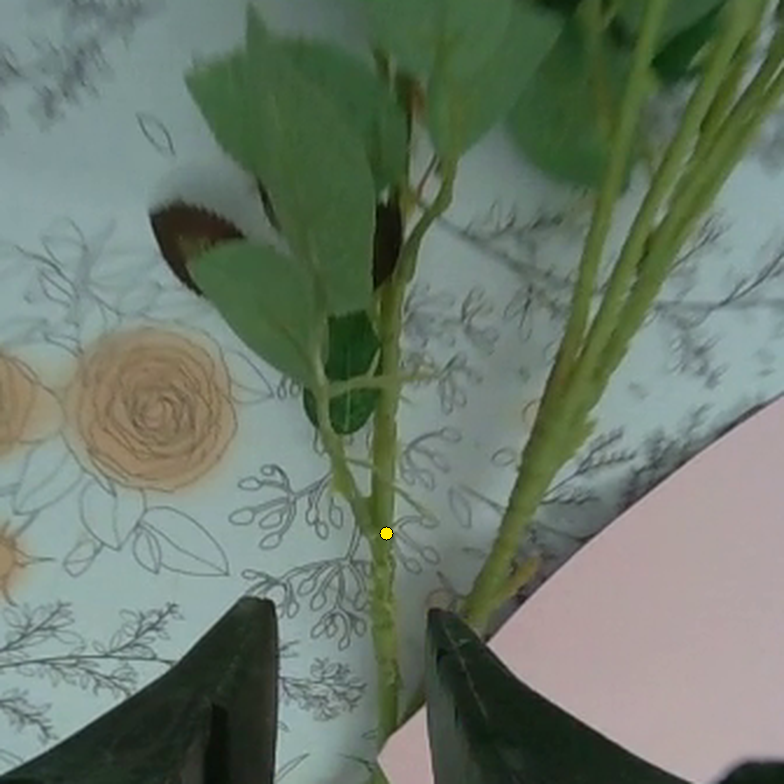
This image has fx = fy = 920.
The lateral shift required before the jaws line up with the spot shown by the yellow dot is one centimetre right.
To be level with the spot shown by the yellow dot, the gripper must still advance six centimetres.
